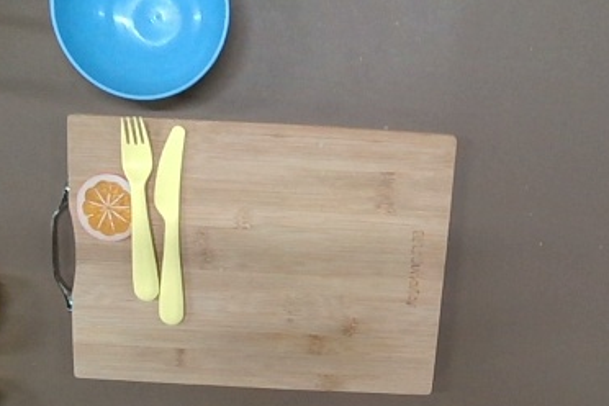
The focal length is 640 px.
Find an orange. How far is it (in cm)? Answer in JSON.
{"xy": [103, 200], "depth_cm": 54.2}
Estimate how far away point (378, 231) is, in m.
0.554
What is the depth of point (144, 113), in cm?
54.3
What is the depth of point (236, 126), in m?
0.535
